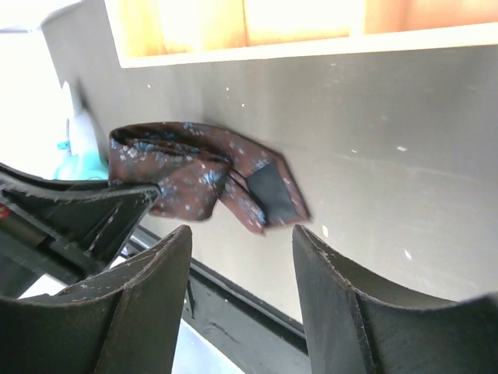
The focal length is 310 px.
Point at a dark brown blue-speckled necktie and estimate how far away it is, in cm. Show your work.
Location: (201, 164)
Edges: (110, 157), (298, 190)
Size in pixels = sqrt((298 - 110)^2 + (190 - 157)^2) = 191 px
True size ≈ 15.6 cm
Distance from the camera = focal length * true size / size in pixels = 310 * 15.6 / 191 = 25.3 cm
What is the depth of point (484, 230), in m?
0.164
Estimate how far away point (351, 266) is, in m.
0.094
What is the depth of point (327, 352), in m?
0.088
